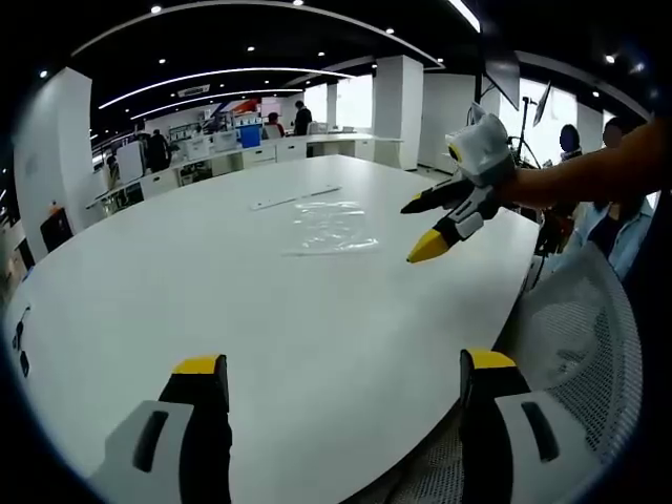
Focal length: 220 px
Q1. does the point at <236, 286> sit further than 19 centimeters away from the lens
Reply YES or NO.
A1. YES.

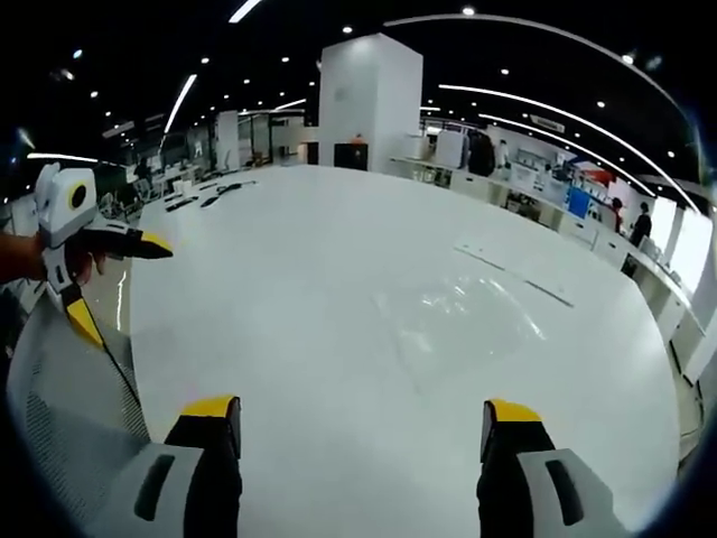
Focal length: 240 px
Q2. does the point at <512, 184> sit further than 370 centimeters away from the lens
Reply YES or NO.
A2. NO.

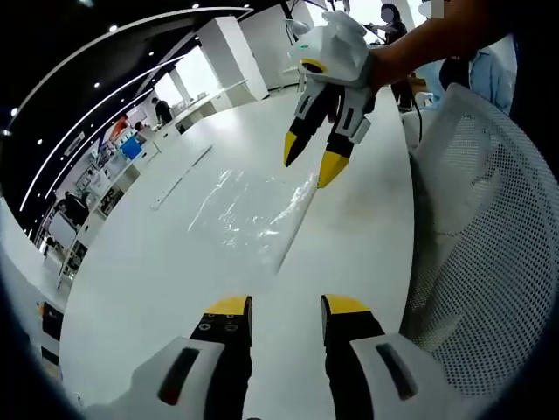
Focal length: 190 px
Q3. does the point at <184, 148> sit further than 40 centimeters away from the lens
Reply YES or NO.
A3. YES.

